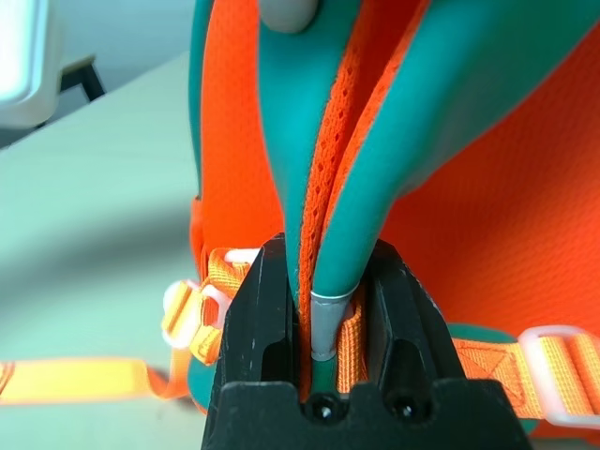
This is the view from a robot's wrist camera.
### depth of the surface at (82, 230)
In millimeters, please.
Around 425 millimeters

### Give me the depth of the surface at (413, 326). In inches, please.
Around 3.2 inches

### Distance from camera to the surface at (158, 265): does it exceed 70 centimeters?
Nope

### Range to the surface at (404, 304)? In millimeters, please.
Around 87 millimeters

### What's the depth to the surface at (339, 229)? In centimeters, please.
Around 8.3 centimeters

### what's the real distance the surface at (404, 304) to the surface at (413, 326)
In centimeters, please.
Around 0.7 centimeters

